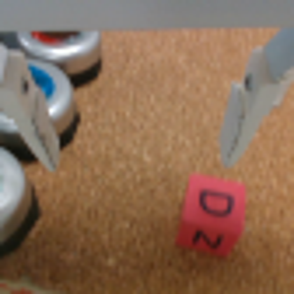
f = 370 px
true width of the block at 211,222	3.6 centimeters.
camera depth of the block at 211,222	21.2 centimeters.
